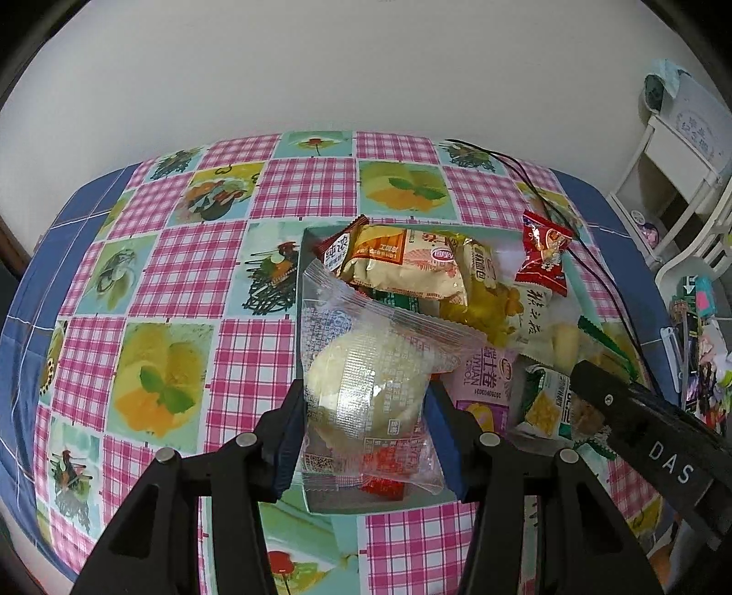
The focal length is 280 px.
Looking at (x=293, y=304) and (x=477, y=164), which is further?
(x=477, y=164)

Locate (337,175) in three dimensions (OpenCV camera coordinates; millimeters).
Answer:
(-34, -176, 323)

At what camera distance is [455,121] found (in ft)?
1.236

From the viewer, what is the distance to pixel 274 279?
0.250 metres

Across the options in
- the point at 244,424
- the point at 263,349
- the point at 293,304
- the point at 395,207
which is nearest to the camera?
the point at 244,424

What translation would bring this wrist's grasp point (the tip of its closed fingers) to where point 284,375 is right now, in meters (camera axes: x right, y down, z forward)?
(-0.062, 0.013, 0.077)

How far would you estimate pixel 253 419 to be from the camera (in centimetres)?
18.9

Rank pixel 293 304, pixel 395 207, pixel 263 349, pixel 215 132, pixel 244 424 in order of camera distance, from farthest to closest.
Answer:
pixel 215 132, pixel 395 207, pixel 293 304, pixel 263 349, pixel 244 424

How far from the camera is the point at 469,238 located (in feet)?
0.732

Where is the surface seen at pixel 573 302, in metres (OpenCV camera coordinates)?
(0.234, -0.013, 0.252)

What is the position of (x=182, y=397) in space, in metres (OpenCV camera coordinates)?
(-0.150, 0.069, 0.189)

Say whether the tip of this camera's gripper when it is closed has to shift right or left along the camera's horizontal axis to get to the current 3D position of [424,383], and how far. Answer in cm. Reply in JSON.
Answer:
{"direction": "right", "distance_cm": 2.3}

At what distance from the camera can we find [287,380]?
0.677 feet

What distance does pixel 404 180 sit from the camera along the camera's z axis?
326 mm

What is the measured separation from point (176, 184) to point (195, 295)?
227 millimetres

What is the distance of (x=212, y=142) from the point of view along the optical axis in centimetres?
37.1

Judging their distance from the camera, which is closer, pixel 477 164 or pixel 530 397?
pixel 530 397

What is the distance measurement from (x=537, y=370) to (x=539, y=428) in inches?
1.98

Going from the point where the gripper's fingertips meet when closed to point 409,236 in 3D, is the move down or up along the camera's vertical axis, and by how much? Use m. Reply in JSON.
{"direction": "up", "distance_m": 0.087}

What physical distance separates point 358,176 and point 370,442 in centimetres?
31.5

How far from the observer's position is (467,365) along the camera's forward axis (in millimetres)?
183

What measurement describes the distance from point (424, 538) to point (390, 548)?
0.083 ft

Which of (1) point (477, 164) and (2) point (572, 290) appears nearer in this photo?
(2) point (572, 290)

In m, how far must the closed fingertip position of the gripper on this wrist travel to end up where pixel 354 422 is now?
0.033

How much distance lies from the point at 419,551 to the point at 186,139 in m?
0.642

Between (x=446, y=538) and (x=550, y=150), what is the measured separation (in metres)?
0.628

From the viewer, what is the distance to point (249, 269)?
0.833 feet
